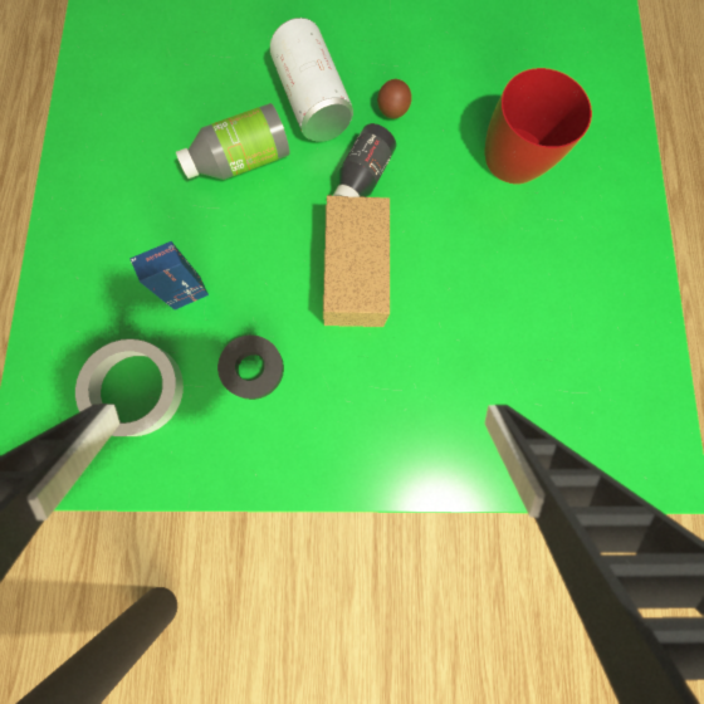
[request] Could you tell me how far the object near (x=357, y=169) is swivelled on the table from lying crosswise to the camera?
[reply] Roughly 64°.
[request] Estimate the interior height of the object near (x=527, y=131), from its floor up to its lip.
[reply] Roughly 79mm.
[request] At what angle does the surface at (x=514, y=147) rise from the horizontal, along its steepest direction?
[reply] Roughly 88°.
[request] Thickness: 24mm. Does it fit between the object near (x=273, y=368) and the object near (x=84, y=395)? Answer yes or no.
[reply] Yes.
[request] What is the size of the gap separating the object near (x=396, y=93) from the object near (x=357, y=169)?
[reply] Roughly 40mm.
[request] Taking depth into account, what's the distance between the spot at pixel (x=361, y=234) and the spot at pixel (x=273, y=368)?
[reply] Roughly 173mm.
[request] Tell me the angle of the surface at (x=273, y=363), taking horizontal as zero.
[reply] Roughly 1°.
